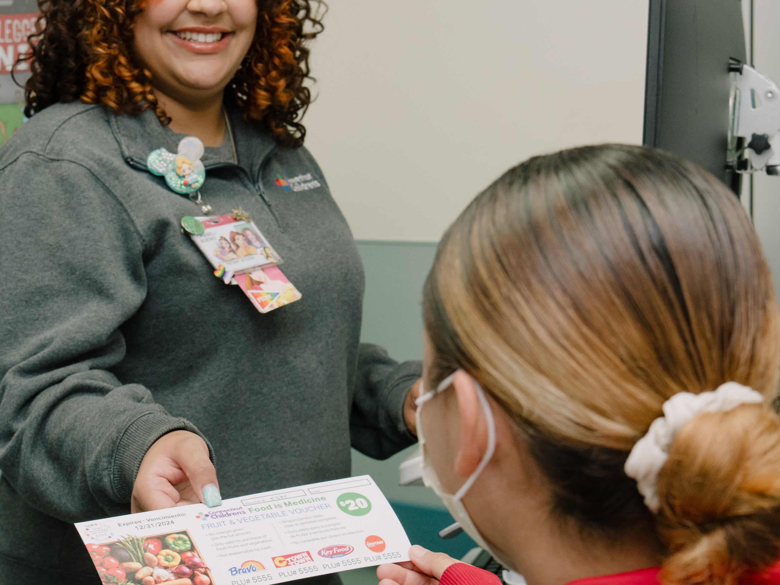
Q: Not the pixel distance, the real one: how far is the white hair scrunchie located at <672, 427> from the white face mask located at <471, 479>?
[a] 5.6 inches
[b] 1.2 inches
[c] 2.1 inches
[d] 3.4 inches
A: a
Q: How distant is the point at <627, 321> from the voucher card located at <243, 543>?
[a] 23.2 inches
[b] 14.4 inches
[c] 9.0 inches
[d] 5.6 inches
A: b
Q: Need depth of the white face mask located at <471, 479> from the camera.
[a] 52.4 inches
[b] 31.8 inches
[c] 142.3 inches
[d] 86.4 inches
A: b
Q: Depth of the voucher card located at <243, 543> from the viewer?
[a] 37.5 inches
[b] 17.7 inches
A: a
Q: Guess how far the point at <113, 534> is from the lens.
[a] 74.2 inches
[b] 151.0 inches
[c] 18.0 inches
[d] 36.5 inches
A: d
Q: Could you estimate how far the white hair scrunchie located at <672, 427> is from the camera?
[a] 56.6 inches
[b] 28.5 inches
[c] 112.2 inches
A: b
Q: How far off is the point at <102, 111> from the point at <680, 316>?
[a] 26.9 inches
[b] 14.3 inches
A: a
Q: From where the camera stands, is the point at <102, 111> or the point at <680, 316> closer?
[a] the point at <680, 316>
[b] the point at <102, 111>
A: a
